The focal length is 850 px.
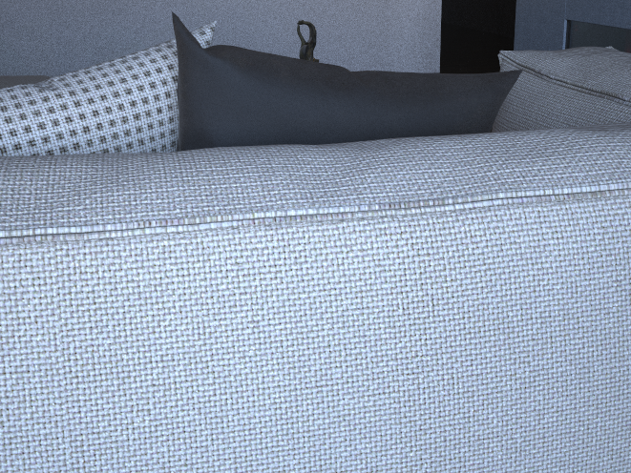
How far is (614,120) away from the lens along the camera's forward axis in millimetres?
1292

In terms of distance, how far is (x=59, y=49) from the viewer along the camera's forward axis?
18.2 ft

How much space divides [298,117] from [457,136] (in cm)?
20

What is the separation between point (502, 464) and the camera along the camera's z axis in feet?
2.64

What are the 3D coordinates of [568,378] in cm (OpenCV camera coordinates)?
(24, 13, 80)

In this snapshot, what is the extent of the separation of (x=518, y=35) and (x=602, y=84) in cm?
261

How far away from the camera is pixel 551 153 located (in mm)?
849

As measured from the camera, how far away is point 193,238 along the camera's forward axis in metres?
0.73

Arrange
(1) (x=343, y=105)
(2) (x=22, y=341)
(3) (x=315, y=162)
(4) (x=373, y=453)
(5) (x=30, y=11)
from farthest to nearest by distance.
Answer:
(5) (x=30, y=11) → (1) (x=343, y=105) → (3) (x=315, y=162) → (4) (x=373, y=453) → (2) (x=22, y=341)

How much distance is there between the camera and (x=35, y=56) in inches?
218

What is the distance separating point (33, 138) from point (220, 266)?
14.3 inches

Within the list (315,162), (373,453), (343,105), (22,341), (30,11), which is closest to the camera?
(22,341)

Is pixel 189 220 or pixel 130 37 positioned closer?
pixel 189 220

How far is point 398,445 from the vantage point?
2.55ft

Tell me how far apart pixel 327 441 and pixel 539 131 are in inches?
16.1

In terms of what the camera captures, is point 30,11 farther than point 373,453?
Yes

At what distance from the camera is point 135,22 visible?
5.60m

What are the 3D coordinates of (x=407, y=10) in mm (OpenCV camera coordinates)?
(646, -1597, 5927)

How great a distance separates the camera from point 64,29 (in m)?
5.52

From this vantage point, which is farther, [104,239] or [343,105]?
[343,105]

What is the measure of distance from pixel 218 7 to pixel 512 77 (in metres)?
4.83

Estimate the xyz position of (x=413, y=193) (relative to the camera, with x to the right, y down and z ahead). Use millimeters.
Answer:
(92, -41, 788)

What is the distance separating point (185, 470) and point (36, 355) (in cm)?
16
